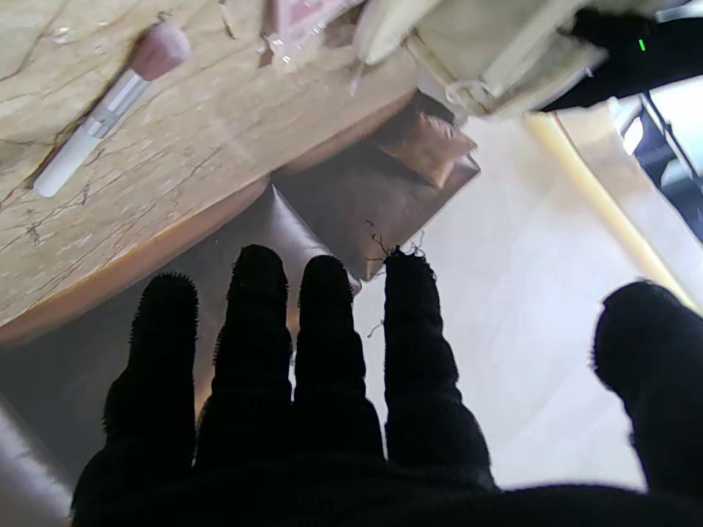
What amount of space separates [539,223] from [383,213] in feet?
1.191

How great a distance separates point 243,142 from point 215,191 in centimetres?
10.6

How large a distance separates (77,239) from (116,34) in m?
0.213

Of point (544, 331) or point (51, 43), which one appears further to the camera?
point (544, 331)

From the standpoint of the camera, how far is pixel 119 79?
17.5 centimetres

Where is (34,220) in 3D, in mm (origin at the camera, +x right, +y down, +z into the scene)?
(-202, -27, 235)

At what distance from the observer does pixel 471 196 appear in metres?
0.772

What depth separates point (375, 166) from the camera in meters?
0.690

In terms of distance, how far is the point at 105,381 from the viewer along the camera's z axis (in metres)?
0.389

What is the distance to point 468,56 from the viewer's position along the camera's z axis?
32.7 cm

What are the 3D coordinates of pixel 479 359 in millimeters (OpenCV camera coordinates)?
(190, 145, 626)

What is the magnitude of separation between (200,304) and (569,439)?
0.586m

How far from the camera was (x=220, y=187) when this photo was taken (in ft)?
1.533

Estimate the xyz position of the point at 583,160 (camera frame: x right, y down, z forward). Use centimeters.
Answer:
(54.8, -24.5, 100.7)

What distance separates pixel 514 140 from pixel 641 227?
0.369m

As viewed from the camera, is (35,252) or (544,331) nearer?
(35,252)

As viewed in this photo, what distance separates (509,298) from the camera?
70.8cm

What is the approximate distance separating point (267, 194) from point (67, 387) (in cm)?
34.1

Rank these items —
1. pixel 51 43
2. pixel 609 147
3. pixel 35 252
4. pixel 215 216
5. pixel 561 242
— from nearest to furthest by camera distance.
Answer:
1. pixel 51 43
2. pixel 35 252
3. pixel 215 216
4. pixel 561 242
5. pixel 609 147

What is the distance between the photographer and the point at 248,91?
28.8 centimetres

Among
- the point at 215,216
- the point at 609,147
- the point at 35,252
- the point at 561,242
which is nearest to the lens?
the point at 35,252

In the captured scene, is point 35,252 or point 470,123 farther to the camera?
point 470,123

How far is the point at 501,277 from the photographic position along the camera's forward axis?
2.358 ft
